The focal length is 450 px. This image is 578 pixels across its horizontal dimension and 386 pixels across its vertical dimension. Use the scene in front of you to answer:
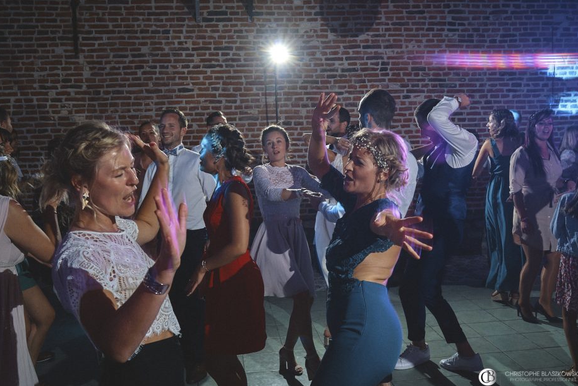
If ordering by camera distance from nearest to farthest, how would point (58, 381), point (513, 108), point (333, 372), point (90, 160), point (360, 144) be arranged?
1. point (90, 160)
2. point (333, 372)
3. point (360, 144)
4. point (58, 381)
5. point (513, 108)

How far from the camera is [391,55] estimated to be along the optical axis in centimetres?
598

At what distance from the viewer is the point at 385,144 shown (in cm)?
207

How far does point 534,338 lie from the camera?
356cm

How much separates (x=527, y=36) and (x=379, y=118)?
4360 mm

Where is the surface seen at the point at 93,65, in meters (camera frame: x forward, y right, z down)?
(5.67, -2.45, -1.59)

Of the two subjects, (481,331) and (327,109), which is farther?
(481,331)

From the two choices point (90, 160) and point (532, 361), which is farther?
point (532, 361)

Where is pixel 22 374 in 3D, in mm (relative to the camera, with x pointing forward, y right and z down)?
(2235, -1313, 896)

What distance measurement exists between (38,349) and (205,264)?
134cm

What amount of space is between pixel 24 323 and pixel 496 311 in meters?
3.77

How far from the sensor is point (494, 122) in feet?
14.4

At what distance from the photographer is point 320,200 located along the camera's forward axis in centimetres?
306

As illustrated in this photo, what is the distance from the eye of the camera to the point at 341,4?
19.3 feet

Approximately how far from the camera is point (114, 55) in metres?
5.69

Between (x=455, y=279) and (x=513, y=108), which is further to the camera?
(x=513, y=108)

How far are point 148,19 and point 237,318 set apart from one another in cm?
462

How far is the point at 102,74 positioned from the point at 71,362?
3.69 meters

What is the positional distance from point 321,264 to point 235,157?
4.50 ft

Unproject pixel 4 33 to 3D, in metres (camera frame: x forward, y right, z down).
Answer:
(5.55, -3.47, -1.95)

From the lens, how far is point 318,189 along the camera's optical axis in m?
3.49

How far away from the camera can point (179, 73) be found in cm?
579

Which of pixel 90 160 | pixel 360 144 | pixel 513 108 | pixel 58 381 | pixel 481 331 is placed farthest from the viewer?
pixel 513 108
